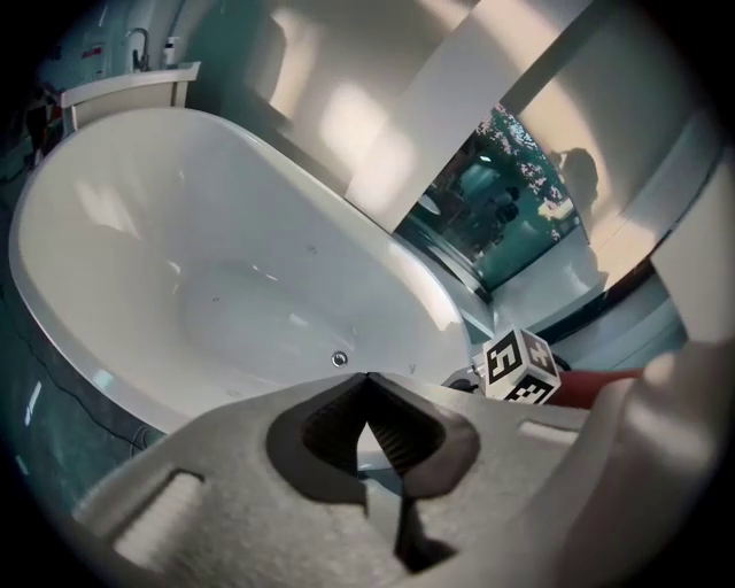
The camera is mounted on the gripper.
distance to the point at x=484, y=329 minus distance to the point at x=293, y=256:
15.1 cm.
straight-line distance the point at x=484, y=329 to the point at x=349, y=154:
99.5 cm.
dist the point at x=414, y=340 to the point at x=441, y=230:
61.7 cm.
